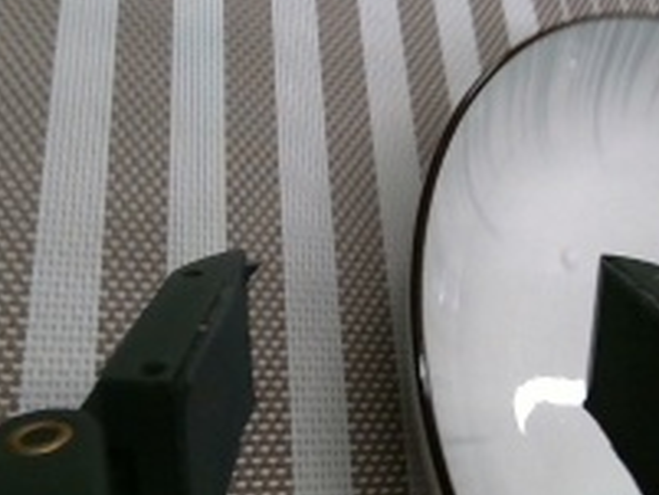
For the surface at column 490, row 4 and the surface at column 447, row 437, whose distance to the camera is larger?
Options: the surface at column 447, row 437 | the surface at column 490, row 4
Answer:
the surface at column 490, row 4
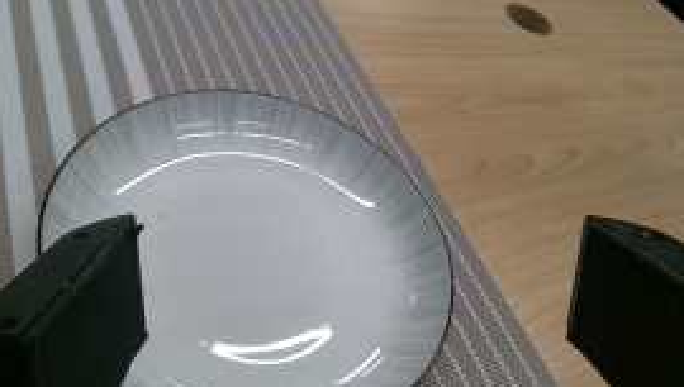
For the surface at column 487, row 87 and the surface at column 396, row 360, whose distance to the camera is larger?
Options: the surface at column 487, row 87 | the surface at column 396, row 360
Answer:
the surface at column 487, row 87
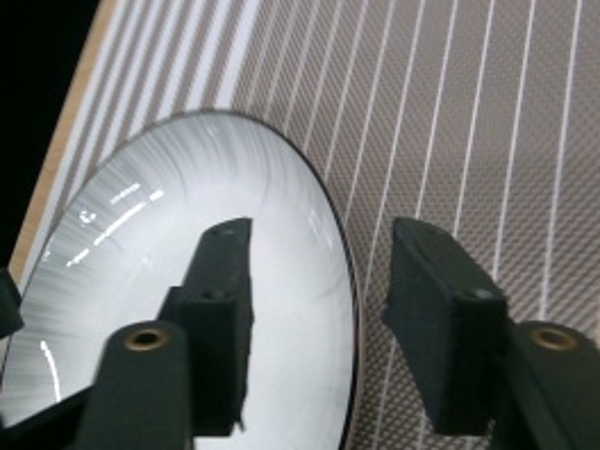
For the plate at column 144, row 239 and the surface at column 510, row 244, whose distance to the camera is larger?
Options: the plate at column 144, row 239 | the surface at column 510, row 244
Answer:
the plate at column 144, row 239
